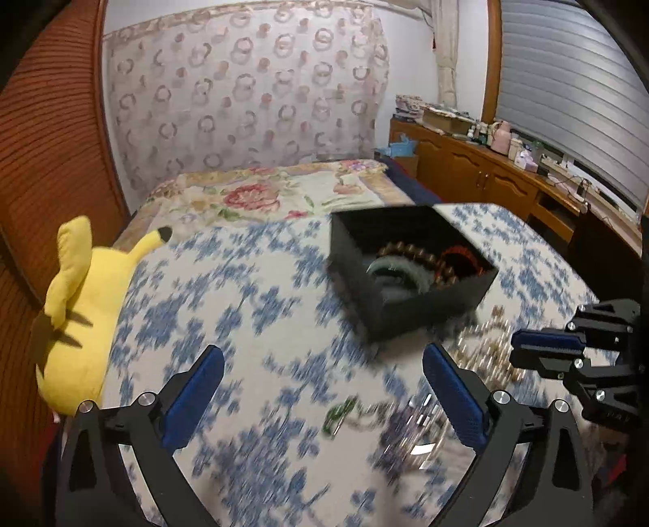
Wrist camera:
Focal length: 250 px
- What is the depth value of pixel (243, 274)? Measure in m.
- 0.263 m
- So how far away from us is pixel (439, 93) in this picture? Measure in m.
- 1.586 m
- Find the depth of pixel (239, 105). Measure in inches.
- 59.7 in
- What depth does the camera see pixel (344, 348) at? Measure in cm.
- 20.1 cm
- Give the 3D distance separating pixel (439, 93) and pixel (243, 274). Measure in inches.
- 92.7 in
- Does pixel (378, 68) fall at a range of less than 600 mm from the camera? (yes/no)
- no
